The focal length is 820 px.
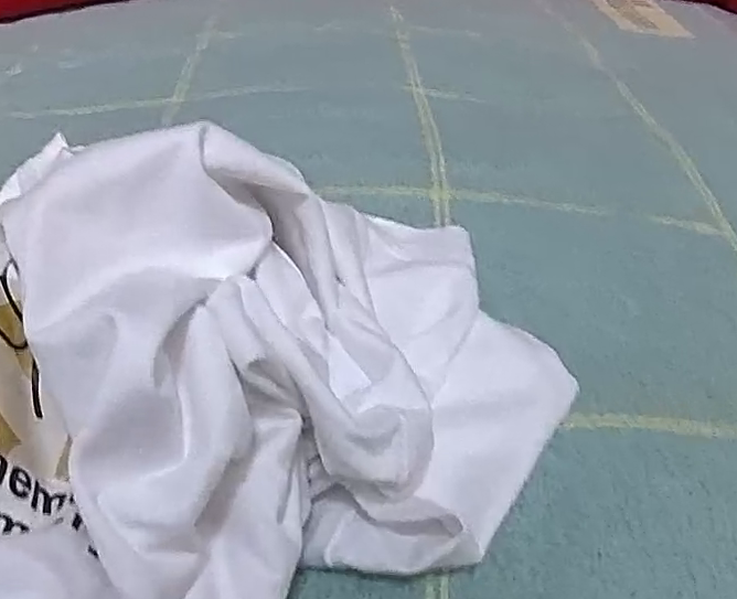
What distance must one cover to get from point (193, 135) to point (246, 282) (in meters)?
0.04

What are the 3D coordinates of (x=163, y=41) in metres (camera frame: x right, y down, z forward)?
(-0.155, -0.213, 0.622)

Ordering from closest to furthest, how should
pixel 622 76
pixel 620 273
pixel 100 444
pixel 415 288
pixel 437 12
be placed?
pixel 100 444 → pixel 415 288 → pixel 620 273 → pixel 622 76 → pixel 437 12

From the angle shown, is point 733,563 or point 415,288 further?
point 415,288

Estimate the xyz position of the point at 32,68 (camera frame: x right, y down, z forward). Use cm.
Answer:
(-25.6, -19.4, 59.7)

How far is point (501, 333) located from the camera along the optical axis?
27.7cm

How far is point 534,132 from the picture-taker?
0.47 meters

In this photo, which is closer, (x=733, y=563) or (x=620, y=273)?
(x=733, y=563)

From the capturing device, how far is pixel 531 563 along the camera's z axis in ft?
0.75

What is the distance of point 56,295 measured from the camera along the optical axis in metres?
0.18

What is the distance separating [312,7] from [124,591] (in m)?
0.61

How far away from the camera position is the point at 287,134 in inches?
18.04

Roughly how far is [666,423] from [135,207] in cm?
19.3

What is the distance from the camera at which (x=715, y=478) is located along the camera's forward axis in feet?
0.84

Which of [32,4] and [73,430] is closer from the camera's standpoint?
[73,430]

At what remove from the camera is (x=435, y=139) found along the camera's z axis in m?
0.46

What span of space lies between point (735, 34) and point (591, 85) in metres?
0.29

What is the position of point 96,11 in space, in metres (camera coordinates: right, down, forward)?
(-0.246, -0.287, 0.724)

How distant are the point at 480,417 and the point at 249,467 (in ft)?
0.28

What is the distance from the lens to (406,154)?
0.44 meters

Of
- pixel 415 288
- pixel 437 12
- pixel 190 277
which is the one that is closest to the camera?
pixel 190 277

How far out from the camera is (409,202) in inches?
15.54

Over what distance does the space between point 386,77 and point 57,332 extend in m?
0.40
